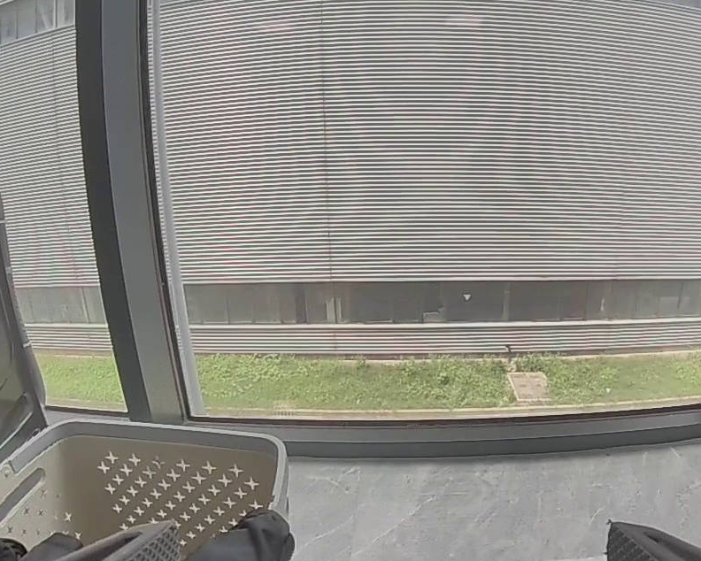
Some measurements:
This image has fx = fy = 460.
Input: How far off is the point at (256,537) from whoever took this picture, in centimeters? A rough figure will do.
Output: approx. 38 cm
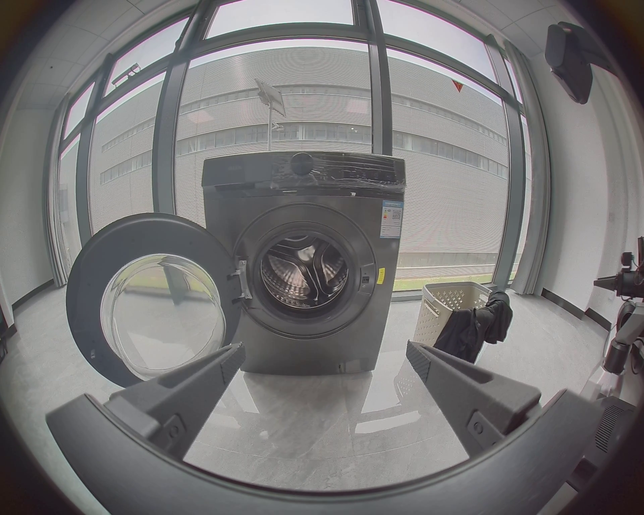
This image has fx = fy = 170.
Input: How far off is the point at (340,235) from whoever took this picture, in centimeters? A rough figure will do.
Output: approx. 49 cm
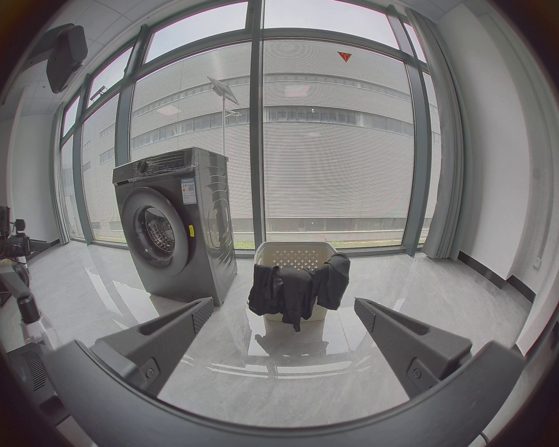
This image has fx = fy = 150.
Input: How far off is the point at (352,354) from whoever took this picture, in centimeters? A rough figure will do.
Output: approx. 48 cm
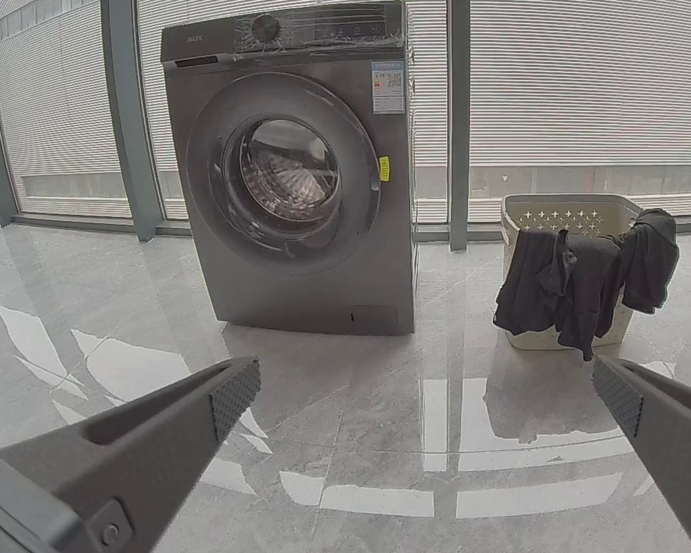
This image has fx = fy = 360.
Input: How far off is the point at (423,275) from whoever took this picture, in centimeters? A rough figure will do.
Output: approx. 125 cm
